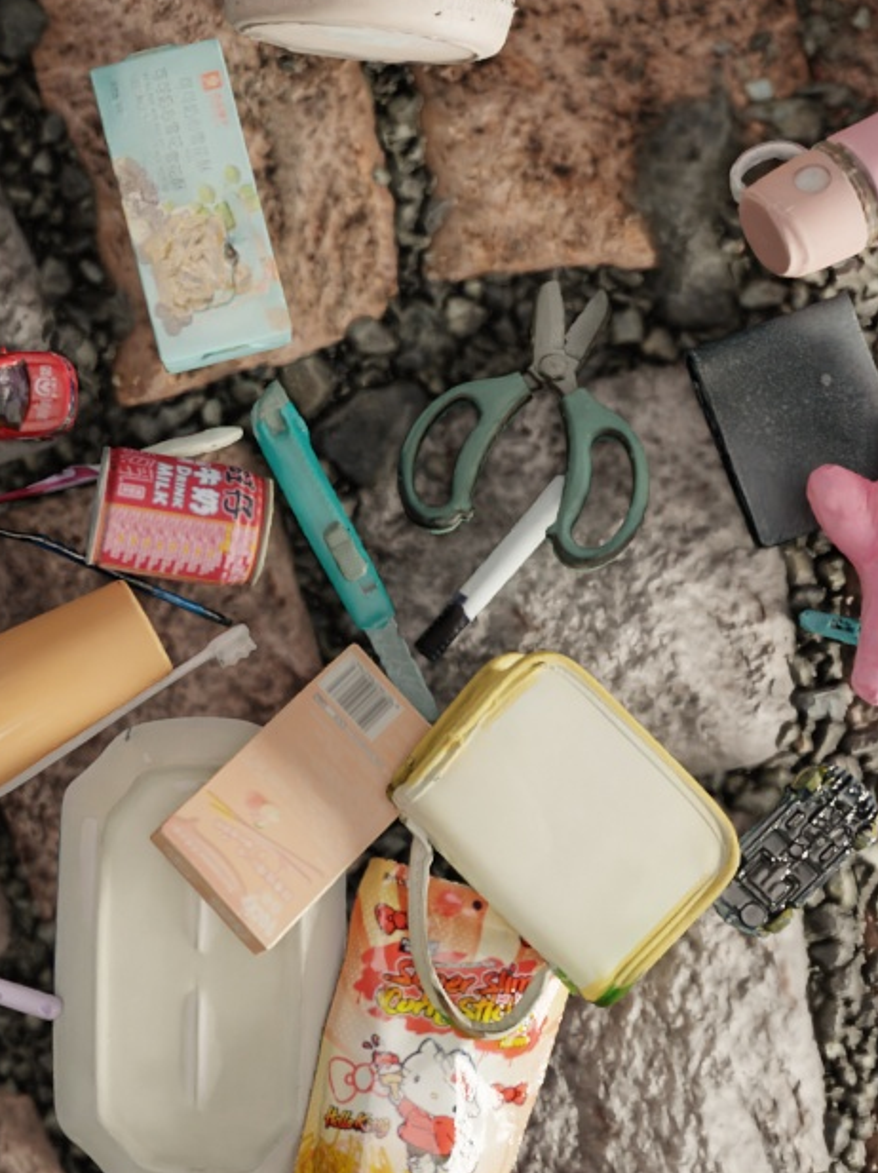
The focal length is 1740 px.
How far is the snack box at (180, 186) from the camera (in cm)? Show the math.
Opposite edges: (150, 50), (229, 361)
Real size across the line of sight ≈ 17.8 cm
Size in pixels = √((229 − 150)² + (361 − 50)²) = 321 px
Distance = focal length × real size ÷ size in pixels = 1740 × 17.8 ÷ 321 = 96.5 cm
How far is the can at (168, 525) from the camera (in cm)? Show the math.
Opposite edges: (93, 507), (270, 533)
Real size across the line of sight ≈ 9.7 cm
Size in pixels = √((270 − 93)² + (533 − 507)²) = 179 px
Distance = focal length × real size ÷ size in pixels = 1740 × 9.7 ÷ 179 = 94.3 cm
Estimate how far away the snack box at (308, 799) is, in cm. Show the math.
Opposite edges: (204, 899), (408, 700)
Real size across the line of sight ≈ 15.1 cm
Size in pixels = √((408 − 204)² + (899 − 700)²) = 285 px
Distance = focal length × real size ÷ size in pixels = 1740 × 15.1 ÷ 285 = 92.2 cm
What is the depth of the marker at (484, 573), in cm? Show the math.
Opposite edges: (562, 492), (423, 657)
Real size across the line of sight ≈ 11.9 cm
Size in pixels = √((562 − 423)² + (657 − 492)²) = 216 px
Distance = focal length × real size ÷ size in pixels = 1740 × 11.9 ÷ 216 = 95.9 cm
